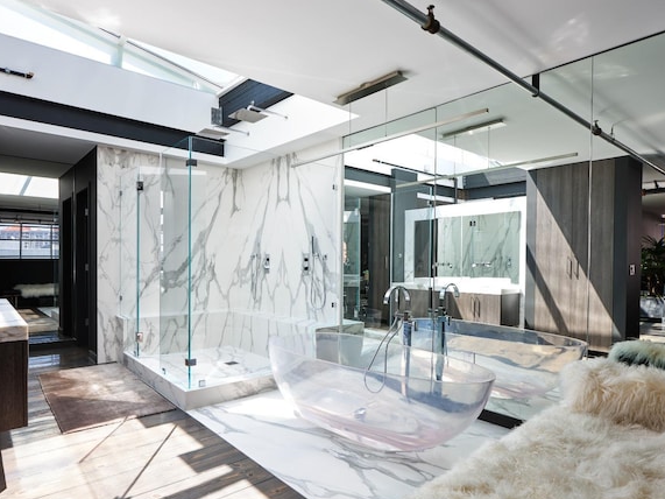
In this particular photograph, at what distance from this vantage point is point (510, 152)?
10.3 ft

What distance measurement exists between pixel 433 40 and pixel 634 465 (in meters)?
2.41

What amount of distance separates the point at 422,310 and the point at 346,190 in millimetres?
1613

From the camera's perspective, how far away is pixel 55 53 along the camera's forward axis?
4.55m

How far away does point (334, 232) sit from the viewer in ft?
15.9

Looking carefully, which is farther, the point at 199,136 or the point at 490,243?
the point at 199,136

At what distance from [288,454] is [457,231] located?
6.65 feet

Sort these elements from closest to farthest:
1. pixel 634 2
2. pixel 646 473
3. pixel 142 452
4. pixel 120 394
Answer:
pixel 646 473
pixel 634 2
pixel 142 452
pixel 120 394

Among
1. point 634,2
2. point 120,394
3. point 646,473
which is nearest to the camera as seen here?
point 646,473

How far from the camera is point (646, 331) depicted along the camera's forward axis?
2.41 meters

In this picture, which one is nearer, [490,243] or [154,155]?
[490,243]

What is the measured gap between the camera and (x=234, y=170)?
20.3 feet

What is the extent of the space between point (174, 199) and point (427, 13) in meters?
2.95

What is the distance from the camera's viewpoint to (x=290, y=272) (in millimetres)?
5348

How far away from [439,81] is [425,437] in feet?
8.11

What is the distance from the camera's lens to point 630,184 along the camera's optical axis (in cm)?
261

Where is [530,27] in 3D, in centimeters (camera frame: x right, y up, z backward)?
(113, 126, -251)

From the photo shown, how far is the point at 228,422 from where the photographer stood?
3.27 metres

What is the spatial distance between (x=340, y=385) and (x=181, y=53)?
2458 millimetres

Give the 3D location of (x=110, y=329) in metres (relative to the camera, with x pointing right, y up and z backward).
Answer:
(-2.64, -0.95, -5.31)

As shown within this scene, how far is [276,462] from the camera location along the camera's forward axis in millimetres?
2650

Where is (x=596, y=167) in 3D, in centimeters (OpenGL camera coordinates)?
(167, 52, -278)

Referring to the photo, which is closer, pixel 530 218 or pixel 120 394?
pixel 530 218
